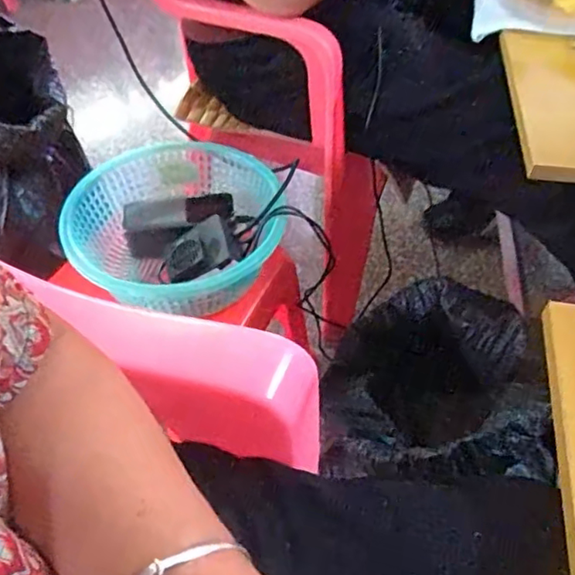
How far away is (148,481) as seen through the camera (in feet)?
0.812

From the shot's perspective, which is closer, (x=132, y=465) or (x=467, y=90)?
(x=132, y=465)

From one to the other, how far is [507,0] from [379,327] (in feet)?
1.341

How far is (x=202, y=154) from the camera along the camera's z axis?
28.83 inches

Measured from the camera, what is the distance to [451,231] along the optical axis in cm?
115.1

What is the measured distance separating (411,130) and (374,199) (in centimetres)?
12.1

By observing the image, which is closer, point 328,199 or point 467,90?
point 467,90

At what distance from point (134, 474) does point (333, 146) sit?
0.607m

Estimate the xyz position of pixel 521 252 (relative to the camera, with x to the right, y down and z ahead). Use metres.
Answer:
(0.427, -0.064, 1.087)

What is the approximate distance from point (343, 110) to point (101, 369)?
0.536 metres

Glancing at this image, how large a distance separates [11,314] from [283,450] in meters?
0.178

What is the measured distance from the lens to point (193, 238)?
65.2cm

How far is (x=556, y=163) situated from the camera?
486 mm

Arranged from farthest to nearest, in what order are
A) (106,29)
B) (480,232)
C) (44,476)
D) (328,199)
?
(106,29), (480,232), (328,199), (44,476)

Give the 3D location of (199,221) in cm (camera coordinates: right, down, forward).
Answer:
(-10.1, -7.5, 67.9)

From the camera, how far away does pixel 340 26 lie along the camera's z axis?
664 mm

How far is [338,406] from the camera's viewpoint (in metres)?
0.705

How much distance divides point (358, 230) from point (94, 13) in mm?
1413

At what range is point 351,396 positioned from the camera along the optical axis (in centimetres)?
71.5

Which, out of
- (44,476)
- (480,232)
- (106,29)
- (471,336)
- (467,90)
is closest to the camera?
(44,476)

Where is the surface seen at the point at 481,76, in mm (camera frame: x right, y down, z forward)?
(204, -223, 629)

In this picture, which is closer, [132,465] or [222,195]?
[132,465]

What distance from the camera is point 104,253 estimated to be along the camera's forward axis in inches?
28.79
